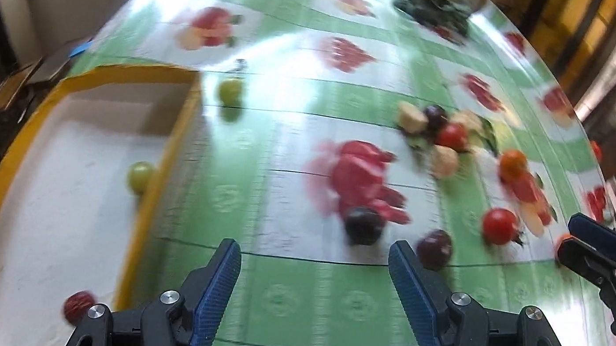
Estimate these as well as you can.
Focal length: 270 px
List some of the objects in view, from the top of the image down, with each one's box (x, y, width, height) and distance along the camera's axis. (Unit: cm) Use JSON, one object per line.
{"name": "beige garlic clove", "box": [397, 101, 30, 33], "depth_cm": 24.0}
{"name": "dark purple round fruit", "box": [423, 104, 26, 32], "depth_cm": 24.6}
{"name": "beige garlic clove", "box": [450, 110, 33, 23], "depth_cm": 26.4}
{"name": "red cherry tomato", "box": [435, 123, 33, 29], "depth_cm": 22.9}
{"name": "beige garlic clove", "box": [430, 145, 29, 34], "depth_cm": 21.3}
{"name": "dark purple round fruit", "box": [344, 206, 41, 40], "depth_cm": 17.0}
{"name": "red cherry tomato", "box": [482, 208, 38, 37], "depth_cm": 18.0}
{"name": "dark purple round fruit", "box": [416, 230, 37, 41], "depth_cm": 16.3}

